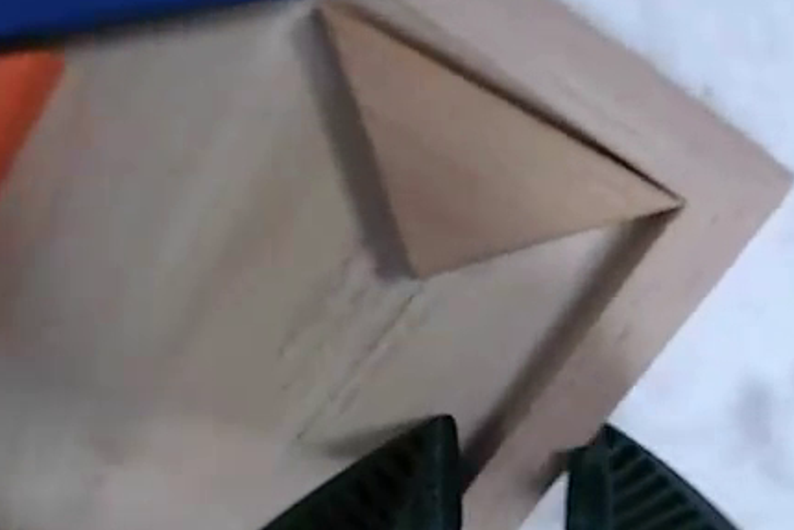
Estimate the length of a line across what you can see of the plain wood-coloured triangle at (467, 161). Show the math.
Real size ≈ 2.4 cm
Edges: (409, 265), (503, 99)
Apparent size = √((503 - 409)² + (265 - 99)²) = 191 px
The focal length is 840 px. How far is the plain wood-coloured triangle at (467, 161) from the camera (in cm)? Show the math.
Depth = focal length · real size / apparent size = 840 · 2.4 / 191 = 10.6 cm
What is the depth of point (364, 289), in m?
0.116
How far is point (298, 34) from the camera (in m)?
0.105
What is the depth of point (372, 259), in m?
0.114
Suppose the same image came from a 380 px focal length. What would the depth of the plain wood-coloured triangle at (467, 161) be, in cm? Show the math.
Depth = focal length · real size / apparent size = 380 · 2.4 / 191 = 4.8 cm
